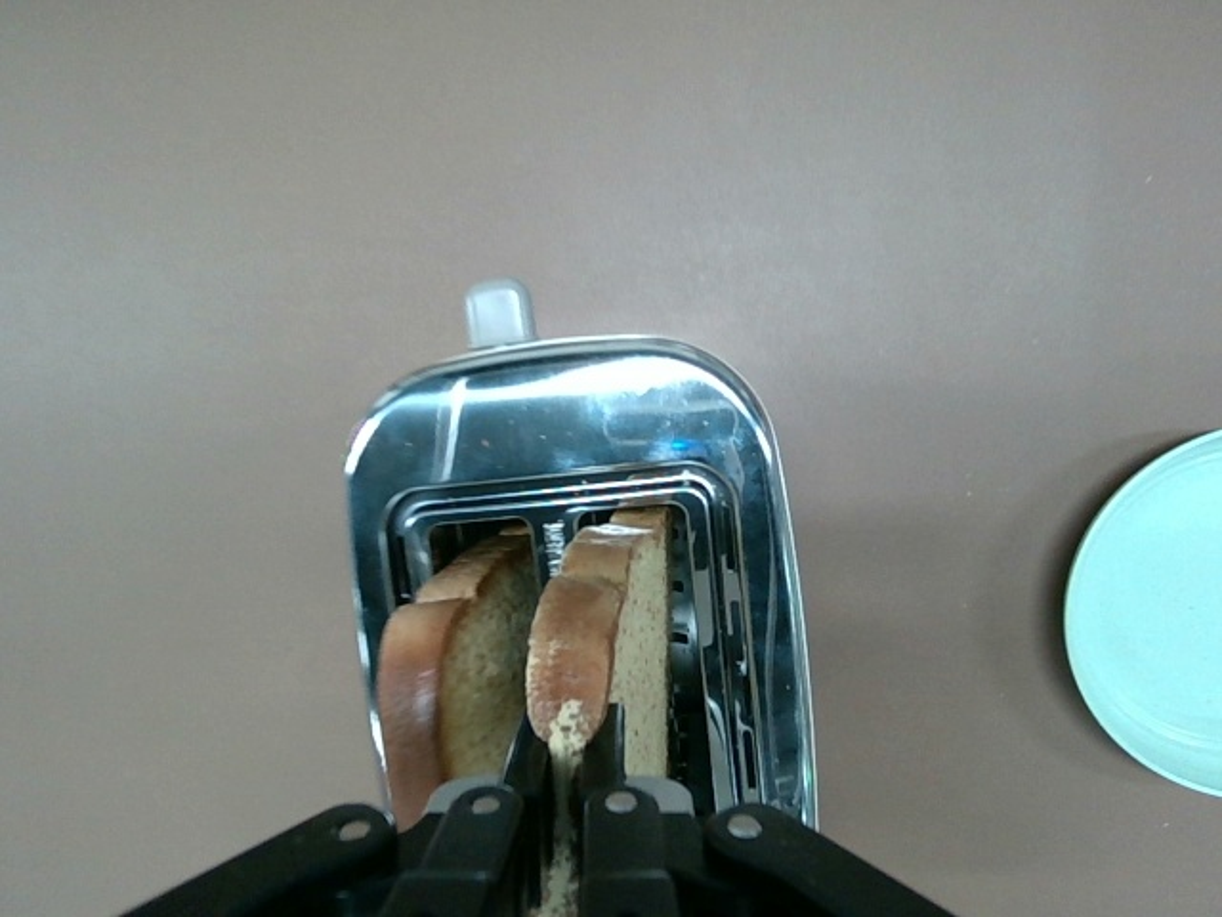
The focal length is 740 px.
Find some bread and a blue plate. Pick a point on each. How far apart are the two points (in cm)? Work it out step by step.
Bread: pixel (451, 660), depth ≈ 21.8 cm
Blue plate: pixel (1142, 600), depth ≈ 39.3 cm
Difference across the image ≈ 33.1 cm
Depth difference = 39.3 - 21.8 = 17.5 cm
Straight-line distance = √(difference across the image² + depth difference²) = √(33.1² + 17.5²) = 37.4 cm
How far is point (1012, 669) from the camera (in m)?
0.41
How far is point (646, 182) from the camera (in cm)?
40.6
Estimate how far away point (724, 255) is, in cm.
40.5
